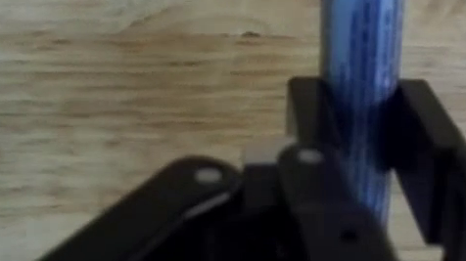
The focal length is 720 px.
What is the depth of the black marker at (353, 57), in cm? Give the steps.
Physical span ≈ 1.8 cm
Edge pixels: (320, 56), (400, 60)
Span in the image = √((400 − 320)² + (60 − 56)²) = 80 px
Depth = focal length × physical span / span in the image = 720 × 1.8 / 80 = 16.2 cm
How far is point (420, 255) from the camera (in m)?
0.24
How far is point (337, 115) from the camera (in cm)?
16.4
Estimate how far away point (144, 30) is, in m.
0.21
